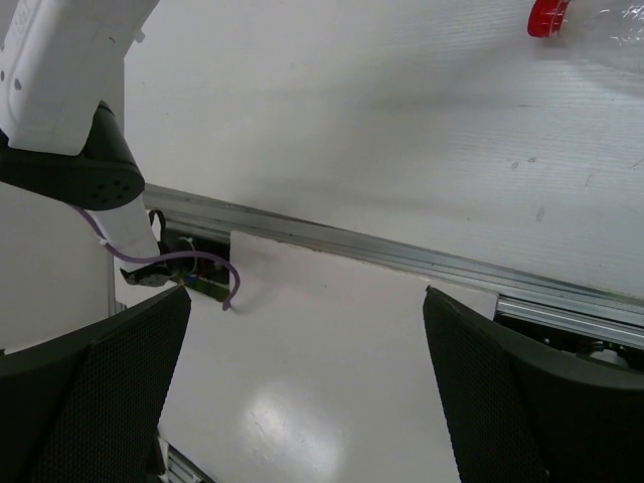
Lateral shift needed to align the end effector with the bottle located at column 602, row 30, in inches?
right 9.4 in
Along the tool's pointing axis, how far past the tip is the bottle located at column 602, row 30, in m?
0.266 m
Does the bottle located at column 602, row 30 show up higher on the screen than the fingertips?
yes
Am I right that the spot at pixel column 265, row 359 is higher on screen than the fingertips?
no
